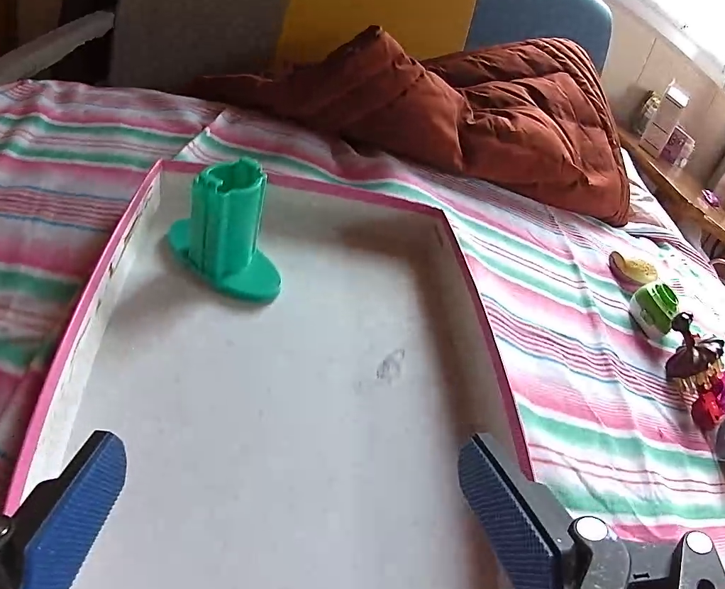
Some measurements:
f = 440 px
Depth check: which is nearer the camera, the green plastic holder at column 228, row 234 or the brown quilt at column 501, row 113? -> The green plastic holder sits closer.
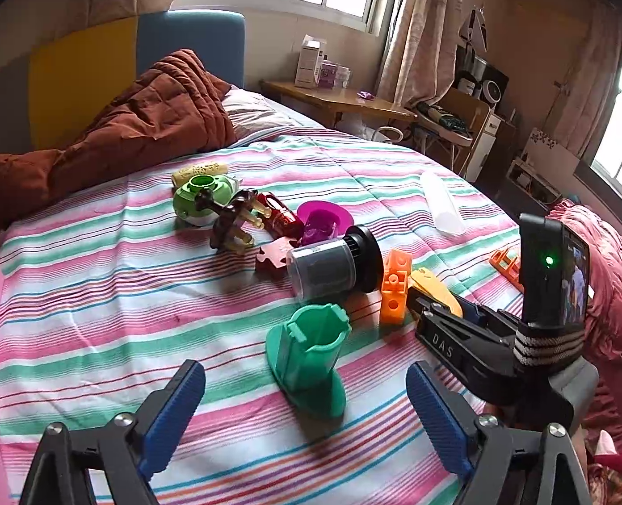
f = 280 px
Depth check: which is nearer the camera, the green stand at column 310, row 366 or point column 277, row 173? -> The green stand at column 310, row 366 sits closer.
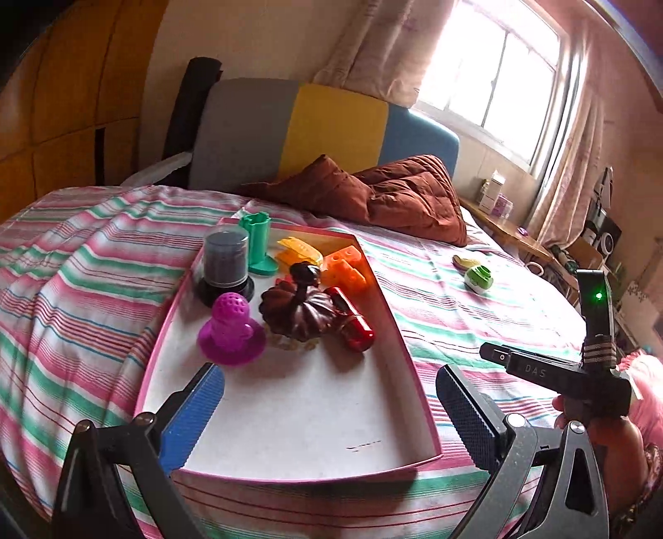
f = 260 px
Depth check: which is nearer the camera, point column 178, row 436 or the green tube at column 259, row 245? -> Point column 178, row 436 sits closer.
